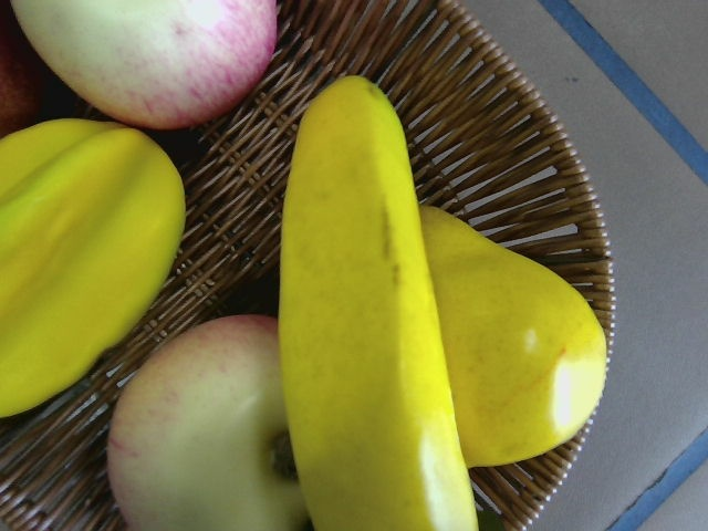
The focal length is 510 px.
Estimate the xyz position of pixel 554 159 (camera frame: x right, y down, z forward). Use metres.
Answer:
(0.069, -0.036, 0.178)

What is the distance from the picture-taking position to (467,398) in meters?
0.137

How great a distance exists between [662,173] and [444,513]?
0.186 m

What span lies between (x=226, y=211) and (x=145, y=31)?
0.255 feet

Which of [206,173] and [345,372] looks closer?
[345,372]

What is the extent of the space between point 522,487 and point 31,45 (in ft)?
0.706

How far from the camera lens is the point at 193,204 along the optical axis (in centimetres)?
20.3

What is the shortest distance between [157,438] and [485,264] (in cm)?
10.2

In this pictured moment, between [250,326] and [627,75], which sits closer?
[250,326]

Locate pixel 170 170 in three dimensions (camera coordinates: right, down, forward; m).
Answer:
(-0.062, -0.031, 0.171)

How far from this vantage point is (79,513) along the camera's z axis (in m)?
0.180

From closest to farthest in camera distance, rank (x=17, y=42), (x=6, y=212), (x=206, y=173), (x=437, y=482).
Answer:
(x=437, y=482), (x=6, y=212), (x=17, y=42), (x=206, y=173)

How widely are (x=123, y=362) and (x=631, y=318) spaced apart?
8.38 inches

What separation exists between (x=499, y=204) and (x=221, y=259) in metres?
0.112

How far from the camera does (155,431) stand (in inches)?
5.39

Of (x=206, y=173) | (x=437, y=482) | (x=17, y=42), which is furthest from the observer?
(x=206, y=173)

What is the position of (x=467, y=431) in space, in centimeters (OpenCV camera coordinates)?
(3.0, 4.5, 13.8)

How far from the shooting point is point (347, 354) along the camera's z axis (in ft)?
0.387

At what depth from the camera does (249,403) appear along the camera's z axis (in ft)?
0.453

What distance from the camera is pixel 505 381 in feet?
0.443

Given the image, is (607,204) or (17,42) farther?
(607,204)

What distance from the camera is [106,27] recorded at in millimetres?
139

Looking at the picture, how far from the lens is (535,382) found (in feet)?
0.442
